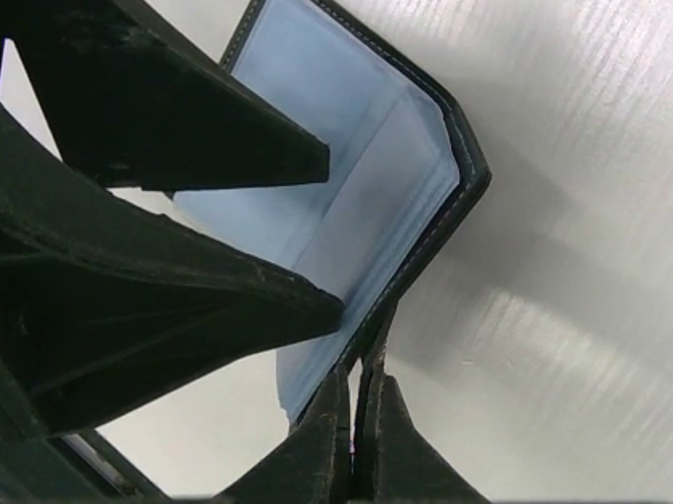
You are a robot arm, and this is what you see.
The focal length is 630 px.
Prompt: Please tell me whether the point at <142, 272> or the point at <593, 142> is farther from the camera. Answer in JSON.
Response: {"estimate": "point at <593, 142>"}

Prompt: I'm trying to tell which is farther from the camera, the point at <564, 483> or the point at <127, 405>. Answer in JSON.
Response: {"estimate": "point at <564, 483>"}

Prompt: Work out whether the point at <90, 77> or the point at <527, 297> is the more distant one. Answer in JSON.
Response: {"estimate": "point at <527, 297>"}

Prompt: Is the point at <296, 368> less than 11 centimetres away from where the picture was taken? Answer in JSON.
Response: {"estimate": false}

